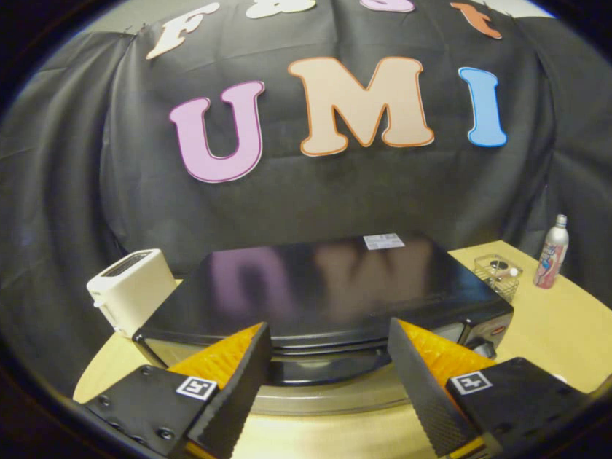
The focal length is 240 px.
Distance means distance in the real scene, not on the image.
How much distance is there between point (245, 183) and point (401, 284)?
519 millimetres

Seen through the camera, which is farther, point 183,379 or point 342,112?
point 342,112

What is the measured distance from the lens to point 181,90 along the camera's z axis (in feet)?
1.683

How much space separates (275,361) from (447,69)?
0.805 meters

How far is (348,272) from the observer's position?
22.1 cm

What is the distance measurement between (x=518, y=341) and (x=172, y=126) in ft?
3.228

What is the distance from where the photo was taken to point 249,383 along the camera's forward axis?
86mm

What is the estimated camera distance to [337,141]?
0.543 m

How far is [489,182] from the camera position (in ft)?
1.809

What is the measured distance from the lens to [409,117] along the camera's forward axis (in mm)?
504

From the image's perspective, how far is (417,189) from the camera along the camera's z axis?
57.9 cm

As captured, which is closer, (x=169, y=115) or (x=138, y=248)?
(x=169, y=115)

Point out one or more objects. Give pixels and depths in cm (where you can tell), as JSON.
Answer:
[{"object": "white toaster", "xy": [130, 290]}, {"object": "clear glass container", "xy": [497, 274]}, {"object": "toaster oven", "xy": [328, 290], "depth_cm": 19.7}, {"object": "door handle", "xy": [328, 371]}, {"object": "spray bottle", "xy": [552, 253]}, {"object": "yellow table", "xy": [561, 334]}]

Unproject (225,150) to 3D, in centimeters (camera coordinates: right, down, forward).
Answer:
(-21.8, -23.8, 57.7)

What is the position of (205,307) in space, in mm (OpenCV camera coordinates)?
(-92, 78, 190)

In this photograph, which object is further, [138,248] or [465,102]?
[138,248]

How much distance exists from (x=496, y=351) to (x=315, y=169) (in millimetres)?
587

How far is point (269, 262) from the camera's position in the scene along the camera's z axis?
0.265 metres
